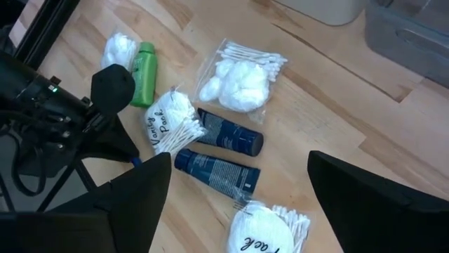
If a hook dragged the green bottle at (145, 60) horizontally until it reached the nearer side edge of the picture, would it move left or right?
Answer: Left.
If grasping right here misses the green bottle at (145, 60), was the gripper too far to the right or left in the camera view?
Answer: Right.
